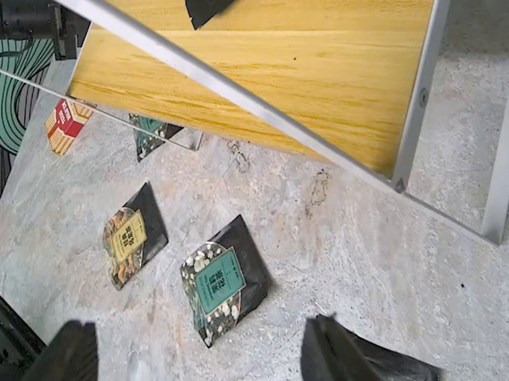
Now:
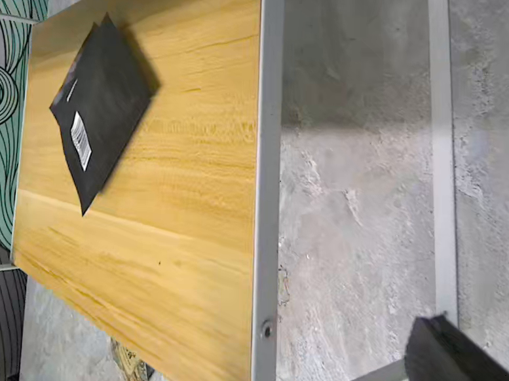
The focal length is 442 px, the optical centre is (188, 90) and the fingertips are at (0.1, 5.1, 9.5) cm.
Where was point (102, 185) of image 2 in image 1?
[225, 6]
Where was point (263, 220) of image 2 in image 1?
[440, 9]
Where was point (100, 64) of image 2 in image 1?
out of view
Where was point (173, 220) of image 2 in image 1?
[321, 21]
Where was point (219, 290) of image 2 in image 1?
[375, 67]
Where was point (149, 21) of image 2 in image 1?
out of view
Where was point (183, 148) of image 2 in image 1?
out of view
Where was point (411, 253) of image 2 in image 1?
[468, 164]
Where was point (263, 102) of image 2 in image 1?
out of view
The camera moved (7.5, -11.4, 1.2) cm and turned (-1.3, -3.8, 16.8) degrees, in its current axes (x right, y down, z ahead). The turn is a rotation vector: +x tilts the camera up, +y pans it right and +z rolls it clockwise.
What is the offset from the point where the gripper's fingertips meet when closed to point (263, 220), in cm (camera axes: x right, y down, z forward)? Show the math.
In image 1: (440, 9)
Lens distortion: small
With the camera's turn undone = (440, 9) rotated by (1.3, 3.8, -16.8) degrees = (444, -82)
Shift in y = -82 − 220 = -302 px
Pixels from centre = -82 − 90 = -172 px
Depth = (focal length × move down − pixels from centre × move ahead) / shift = (442 × (-11.4) − (-172) × 1.2) / (-302) = (-5038.8 − (-206.4)) / (-302) = -4832.4 / (-302) = 16.0 cm
Right of the camera ≈ 2.7 cm
Down from the camera ≈ 4.4 cm
From the fingertips = (right, down, depth) − fingertips = (2.7, 4.4, 16.0) − (0.1, 5.1, 9.5) = (2.6, -0.7, 6.5) cm
Between the fingers? no
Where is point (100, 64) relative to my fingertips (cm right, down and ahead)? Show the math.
In image 1: out of view, so can't triangulate
Depth by eye ≈ 26.3 cm
Right of the camera ≈ -5.3 cm
Down from the camera ≈ -1.4 cm
From the fingertips = (right, down, depth) − fingertips = (-5.3, -1.4, 26.3) − (0.1, 5.1, 9.5) = (-5.4, -6.5, 16.8) cm
Between the fingers? no
